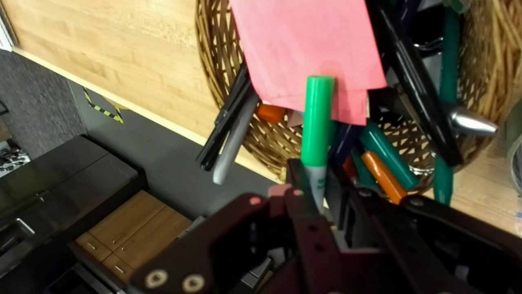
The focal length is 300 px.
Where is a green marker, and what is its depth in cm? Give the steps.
Location: (318, 118)
Edge pixels: (301, 143), (331, 145)
Size in pixels = sqrt((331 - 301)^2 + (145 - 143)^2) = 30 px
Physical size ≈ 1.4 cm
Distance from the camera = focal length * physical size / size in pixels = 300 * 1.4 / 30 = 14.0 cm
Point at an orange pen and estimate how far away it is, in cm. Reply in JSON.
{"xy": [383, 175], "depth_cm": 16.5}
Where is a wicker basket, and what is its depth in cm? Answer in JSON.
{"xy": [214, 56], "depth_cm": 20.5}
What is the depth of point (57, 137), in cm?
357.2
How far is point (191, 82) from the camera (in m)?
0.395
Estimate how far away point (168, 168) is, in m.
2.546
